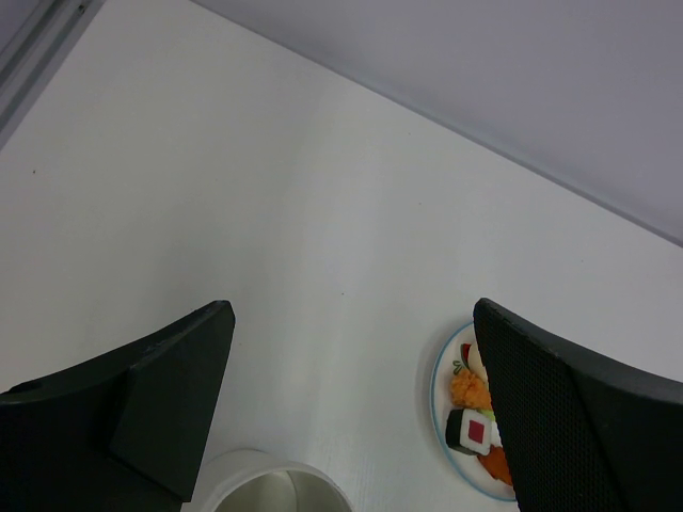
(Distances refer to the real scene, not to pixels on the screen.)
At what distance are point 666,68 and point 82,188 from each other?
2.258ft

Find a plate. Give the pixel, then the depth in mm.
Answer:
[440,411], 467 mm

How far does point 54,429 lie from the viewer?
67 millimetres

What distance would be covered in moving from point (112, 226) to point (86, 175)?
60mm

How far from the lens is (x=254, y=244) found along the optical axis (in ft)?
1.502

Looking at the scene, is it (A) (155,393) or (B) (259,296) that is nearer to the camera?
(A) (155,393)

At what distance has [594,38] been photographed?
0.496 meters

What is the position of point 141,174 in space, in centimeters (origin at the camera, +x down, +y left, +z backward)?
(-8.7, 21.6, -43.6)

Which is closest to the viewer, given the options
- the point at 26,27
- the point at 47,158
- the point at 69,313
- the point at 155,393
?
the point at 155,393

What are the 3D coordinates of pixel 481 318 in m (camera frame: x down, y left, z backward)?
(0.021, -0.045, -0.139)

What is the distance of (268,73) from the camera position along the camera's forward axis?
0.545 metres

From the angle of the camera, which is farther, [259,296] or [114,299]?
[259,296]

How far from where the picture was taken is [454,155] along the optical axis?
627 millimetres

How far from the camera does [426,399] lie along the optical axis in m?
0.475

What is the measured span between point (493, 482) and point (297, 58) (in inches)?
23.09

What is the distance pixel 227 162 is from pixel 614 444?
1.549ft

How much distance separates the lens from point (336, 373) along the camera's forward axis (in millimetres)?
445

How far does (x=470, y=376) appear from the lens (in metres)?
0.471
